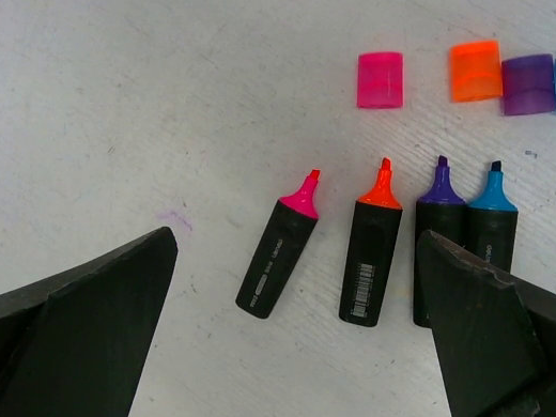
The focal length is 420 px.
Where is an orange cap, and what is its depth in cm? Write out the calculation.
Pixel: (475, 60)
Edge pixels: (473, 43), (478, 99)
Size in pixels = √((478 - 473)² + (99 - 43)²) = 56 px
Actual size ≈ 3.1 cm
Depth = focal length · actual size / size in pixels = 420 · 3.1 / 56 = 23.2 cm
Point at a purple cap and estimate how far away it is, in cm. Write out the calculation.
Pixel: (527, 75)
Edge pixels: (526, 56), (529, 114)
Size in pixels = √((529 - 526)² + (114 - 56)²) = 58 px
Actual size ≈ 3.1 cm
Depth = focal length · actual size / size in pixels = 420 · 3.1 / 58 = 22.4 cm
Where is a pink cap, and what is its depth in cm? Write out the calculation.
Pixel: (380, 70)
Edge pixels: (380, 52), (380, 108)
Size in pixels = 108 - 52 = 56 px
Actual size ≈ 3.2 cm
Depth = focal length · actual size / size in pixels = 420 · 3.2 / 56 = 24.0 cm
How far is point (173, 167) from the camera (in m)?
0.281
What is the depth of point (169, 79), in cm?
28.0
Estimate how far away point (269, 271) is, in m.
0.256
